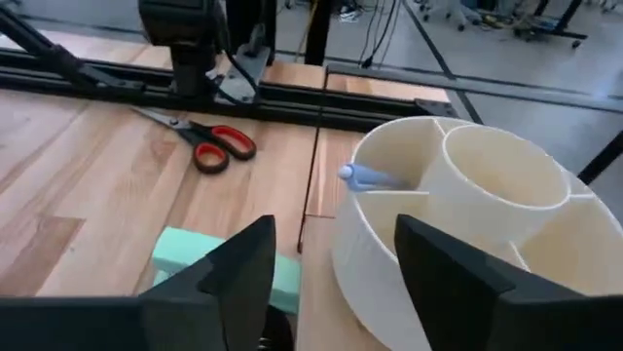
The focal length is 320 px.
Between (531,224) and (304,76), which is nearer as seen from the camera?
(531,224)

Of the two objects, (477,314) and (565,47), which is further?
(565,47)

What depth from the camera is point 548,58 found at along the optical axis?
329.2 cm

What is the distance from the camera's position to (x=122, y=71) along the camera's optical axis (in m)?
0.458

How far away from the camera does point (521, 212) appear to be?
0.145 m

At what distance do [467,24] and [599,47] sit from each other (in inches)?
62.30

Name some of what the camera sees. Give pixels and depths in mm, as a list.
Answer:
- mint-green block (189,248): 229 mm

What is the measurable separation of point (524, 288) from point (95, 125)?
0.465 metres

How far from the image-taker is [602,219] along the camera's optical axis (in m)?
0.167

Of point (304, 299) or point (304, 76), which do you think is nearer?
point (304, 299)

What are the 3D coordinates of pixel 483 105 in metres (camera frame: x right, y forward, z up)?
(1.334, 2.404, 0.538)

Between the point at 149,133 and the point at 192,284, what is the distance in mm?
389

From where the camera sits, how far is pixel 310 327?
0.208 metres

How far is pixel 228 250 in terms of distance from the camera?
7.7 cm

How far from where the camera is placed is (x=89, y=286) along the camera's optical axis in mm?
253

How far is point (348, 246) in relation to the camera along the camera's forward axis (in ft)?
0.576

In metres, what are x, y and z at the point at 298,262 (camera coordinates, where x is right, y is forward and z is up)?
(-0.008, 0.249, -0.068)

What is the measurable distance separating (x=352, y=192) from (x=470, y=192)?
58mm
